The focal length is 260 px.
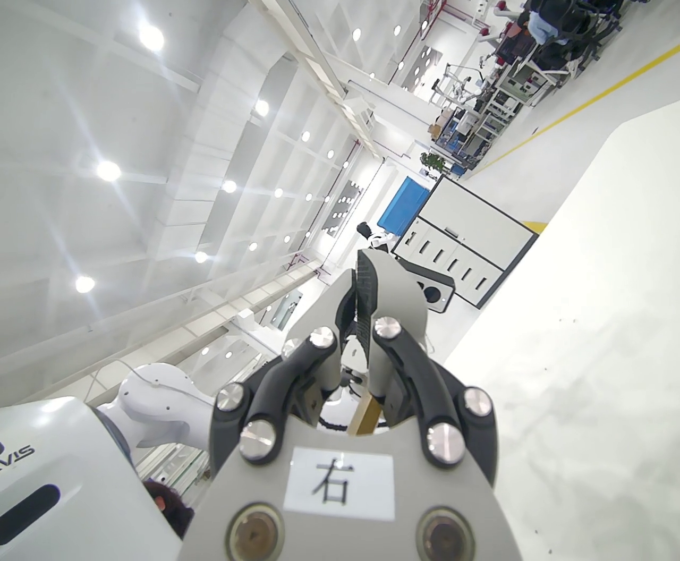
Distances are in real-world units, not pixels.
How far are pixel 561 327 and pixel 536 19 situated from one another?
4.395 meters

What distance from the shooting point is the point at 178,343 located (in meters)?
4.222

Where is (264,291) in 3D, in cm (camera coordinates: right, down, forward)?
(-175.3, 58.0, 604.2)

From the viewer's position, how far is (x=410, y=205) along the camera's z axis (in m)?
2.025

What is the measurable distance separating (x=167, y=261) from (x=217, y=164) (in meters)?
1.646

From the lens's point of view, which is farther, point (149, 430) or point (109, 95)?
point (109, 95)

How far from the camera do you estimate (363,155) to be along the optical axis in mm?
6518

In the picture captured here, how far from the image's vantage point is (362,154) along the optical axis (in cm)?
653.0

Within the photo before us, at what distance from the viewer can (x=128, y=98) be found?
2403 millimetres

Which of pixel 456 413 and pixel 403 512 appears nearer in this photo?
pixel 403 512

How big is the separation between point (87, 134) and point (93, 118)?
0.160 metres

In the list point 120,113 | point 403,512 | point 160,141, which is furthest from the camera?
point 160,141

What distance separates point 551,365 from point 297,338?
1.209 feet

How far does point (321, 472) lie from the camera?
0.052 m

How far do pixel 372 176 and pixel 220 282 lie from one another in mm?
4343

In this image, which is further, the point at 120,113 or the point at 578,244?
the point at 120,113

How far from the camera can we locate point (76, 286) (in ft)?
9.417

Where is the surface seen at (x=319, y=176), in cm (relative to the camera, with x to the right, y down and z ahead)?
(-44.7, -217.8, 611.2)

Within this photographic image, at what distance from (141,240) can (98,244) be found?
1.616 ft

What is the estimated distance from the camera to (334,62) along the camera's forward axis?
429.1cm

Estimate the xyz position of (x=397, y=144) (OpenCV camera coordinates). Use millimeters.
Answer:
(1440, -2972, 6135)

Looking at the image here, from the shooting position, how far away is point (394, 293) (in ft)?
0.328

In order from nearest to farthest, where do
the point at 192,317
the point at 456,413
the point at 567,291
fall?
the point at 456,413, the point at 567,291, the point at 192,317
